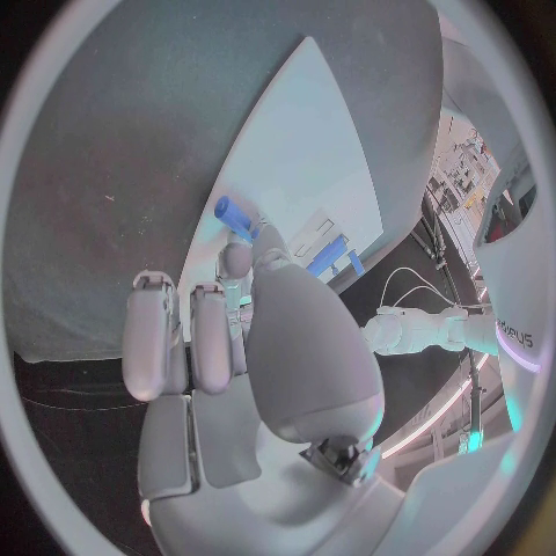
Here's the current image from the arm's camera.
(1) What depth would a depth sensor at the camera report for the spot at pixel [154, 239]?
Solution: 10.2 cm
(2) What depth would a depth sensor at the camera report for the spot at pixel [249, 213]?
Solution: 12.9 cm
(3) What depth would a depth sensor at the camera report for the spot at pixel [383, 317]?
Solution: 36.8 cm
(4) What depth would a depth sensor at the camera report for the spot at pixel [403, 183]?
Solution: 20.1 cm
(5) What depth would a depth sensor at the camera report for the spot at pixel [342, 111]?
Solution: 8.5 cm
